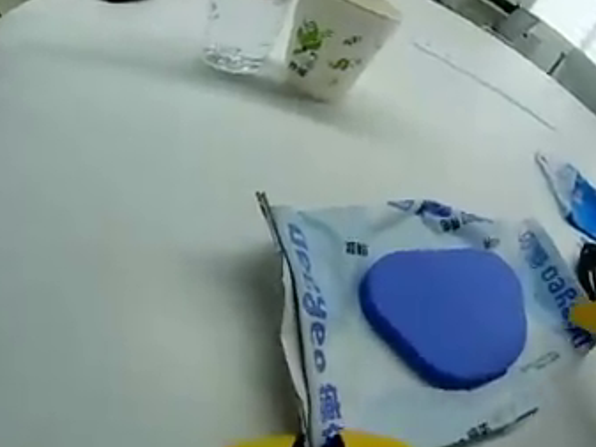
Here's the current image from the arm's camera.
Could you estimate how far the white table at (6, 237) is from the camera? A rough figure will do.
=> 13 centimeters
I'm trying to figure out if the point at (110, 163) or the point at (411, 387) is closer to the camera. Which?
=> the point at (411, 387)
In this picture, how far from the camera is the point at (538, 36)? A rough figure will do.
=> 252 centimeters
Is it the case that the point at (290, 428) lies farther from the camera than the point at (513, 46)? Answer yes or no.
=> no
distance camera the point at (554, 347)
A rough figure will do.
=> 18 centimeters
